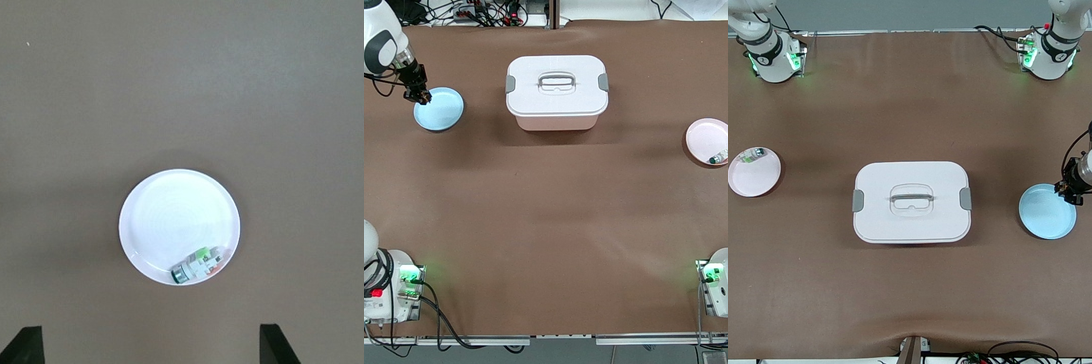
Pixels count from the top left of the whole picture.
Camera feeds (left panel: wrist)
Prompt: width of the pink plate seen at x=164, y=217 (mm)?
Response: 186 mm

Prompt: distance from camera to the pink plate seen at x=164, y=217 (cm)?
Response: 57.0 cm

